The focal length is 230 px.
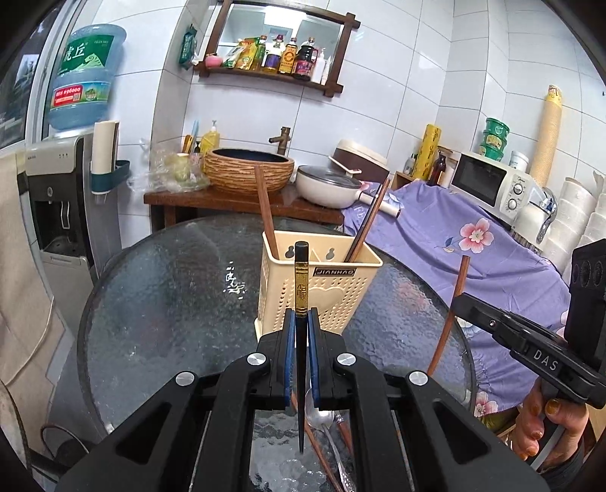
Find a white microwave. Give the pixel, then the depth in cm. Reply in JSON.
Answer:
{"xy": [489, 182], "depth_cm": 78.1}

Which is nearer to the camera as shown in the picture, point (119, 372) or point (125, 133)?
point (119, 372)

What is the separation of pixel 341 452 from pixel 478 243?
904 millimetres

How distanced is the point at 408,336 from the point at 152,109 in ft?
3.421

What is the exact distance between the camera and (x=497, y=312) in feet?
0.406

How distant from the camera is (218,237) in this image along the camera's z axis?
55.9 centimetres

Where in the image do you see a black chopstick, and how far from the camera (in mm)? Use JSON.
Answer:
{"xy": [301, 288], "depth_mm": 111}

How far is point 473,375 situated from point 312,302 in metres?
0.371

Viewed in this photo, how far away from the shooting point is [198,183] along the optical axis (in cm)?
81.6

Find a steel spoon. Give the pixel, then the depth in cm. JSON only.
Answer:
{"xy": [322, 416], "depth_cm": 22.8}

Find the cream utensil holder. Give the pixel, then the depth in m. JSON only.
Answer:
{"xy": [322, 288], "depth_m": 0.273}

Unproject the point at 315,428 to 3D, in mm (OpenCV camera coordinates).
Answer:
(15, 209, 222)

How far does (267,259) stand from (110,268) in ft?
1.211

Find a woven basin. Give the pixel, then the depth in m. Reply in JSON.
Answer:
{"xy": [248, 170], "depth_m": 0.786}

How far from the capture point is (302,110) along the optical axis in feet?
3.508

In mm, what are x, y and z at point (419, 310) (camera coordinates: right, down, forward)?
(270, 128, 477)

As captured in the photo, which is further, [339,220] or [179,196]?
[339,220]

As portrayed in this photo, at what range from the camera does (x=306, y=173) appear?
885 mm

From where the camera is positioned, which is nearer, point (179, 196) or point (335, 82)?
point (179, 196)

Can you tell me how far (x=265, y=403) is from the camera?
0.217 ft

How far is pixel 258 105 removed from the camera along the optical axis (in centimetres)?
101.5

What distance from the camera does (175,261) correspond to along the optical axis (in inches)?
17.20

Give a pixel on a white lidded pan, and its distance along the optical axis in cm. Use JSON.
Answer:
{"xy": [330, 186], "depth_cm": 85.9}
